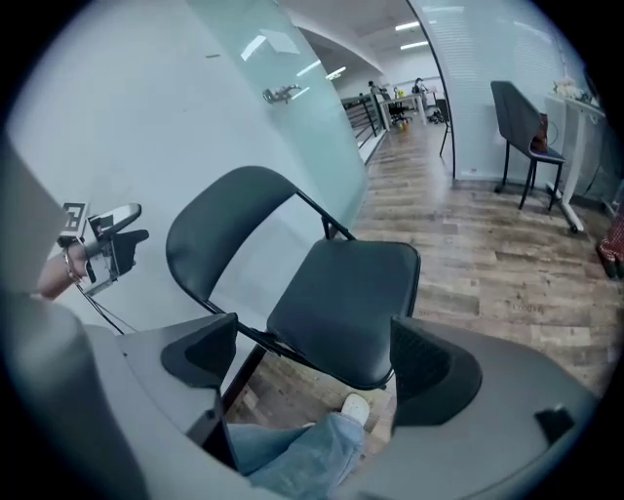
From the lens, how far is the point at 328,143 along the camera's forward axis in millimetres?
991

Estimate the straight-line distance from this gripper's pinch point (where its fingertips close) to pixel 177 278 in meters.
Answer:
0.355

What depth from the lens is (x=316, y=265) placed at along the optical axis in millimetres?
530

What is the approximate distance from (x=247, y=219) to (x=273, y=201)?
0.330 ft

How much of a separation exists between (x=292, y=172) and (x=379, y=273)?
75.4cm

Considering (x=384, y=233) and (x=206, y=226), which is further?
(x=384, y=233)

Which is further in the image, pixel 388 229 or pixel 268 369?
pixel 388 229

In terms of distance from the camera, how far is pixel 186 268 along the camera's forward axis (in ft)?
0.942

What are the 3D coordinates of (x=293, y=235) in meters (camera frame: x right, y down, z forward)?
(-0.120, -0.069, 0.893)

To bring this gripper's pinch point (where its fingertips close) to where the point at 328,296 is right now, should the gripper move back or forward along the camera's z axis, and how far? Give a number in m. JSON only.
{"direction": "forward", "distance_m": 0.314}

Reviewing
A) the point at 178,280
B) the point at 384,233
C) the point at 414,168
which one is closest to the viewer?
the point at 178,280

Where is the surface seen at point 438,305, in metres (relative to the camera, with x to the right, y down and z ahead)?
(0.588, 0.274, 0.548)

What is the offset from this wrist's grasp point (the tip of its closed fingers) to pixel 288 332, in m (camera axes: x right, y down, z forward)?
(-0.069, 0.201, 0.294)

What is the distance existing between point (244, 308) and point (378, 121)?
4432 millimetres

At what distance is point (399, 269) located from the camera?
1.201 feet

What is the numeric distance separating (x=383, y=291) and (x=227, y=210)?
46.8 cm

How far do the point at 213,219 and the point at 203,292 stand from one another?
18.8 centimetres

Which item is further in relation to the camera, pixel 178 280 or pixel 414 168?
pixel 414 168

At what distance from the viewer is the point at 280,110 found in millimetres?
689

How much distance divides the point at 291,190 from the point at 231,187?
0.188m

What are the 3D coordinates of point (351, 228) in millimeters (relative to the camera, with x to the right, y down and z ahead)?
(321, -162, 1220)

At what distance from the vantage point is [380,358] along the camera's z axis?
0.251 metres

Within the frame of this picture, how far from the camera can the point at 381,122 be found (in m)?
2.889

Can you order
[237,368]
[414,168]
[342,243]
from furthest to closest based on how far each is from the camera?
1. [414,168]
2. [237,368]
3. [342,243]

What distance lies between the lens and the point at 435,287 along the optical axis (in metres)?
0.607

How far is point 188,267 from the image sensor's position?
0.953 feet

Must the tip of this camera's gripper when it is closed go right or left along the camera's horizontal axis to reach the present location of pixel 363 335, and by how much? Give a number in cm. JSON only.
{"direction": "right", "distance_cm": 12.1}
